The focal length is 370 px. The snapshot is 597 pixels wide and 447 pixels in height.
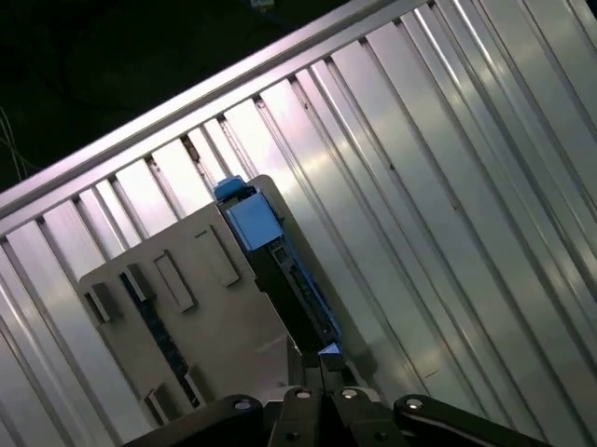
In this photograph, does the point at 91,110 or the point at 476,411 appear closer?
the point at 476,411

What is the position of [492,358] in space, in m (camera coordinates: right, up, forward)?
(0.194, -0.130, 0.364)

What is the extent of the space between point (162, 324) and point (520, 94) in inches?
16.36

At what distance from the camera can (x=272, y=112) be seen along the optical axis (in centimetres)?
36.1

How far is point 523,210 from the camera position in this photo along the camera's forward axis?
0.365m

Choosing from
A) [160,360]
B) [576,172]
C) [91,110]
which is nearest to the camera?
[160,360]

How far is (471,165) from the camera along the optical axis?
1.199 ft

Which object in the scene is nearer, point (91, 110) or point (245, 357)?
point (245, 357)

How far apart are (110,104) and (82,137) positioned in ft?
0.452

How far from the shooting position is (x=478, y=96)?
1.204ft

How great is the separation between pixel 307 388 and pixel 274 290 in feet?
0.290

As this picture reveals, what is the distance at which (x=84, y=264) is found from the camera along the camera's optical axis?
35.3cm

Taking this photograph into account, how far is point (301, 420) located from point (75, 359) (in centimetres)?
34.4

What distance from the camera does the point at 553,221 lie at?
1.203ft

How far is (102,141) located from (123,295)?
15.0 cm

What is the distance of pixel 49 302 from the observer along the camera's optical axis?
0.351 metres

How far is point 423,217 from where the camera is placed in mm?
365

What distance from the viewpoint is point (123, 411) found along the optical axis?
13.84 inches

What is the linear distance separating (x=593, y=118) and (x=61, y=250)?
54.1cm

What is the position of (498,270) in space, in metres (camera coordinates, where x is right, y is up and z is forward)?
(0.200, -0.042, 0.364)

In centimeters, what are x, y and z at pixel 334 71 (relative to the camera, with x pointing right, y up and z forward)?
(3.8, 15.5, 36.6)

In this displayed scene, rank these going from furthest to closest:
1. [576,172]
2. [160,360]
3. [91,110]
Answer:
[91,110] → [576,172] → [160,360]
